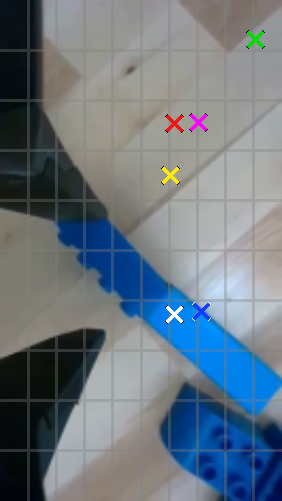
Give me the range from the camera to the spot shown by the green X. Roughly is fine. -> 15cm
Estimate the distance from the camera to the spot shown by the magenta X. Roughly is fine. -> 15cm
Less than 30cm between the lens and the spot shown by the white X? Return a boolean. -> true
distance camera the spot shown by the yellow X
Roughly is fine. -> 15cm
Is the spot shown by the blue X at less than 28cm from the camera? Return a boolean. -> true
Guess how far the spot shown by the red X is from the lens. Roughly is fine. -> 15cm
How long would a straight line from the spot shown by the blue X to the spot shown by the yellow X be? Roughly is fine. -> 8cm
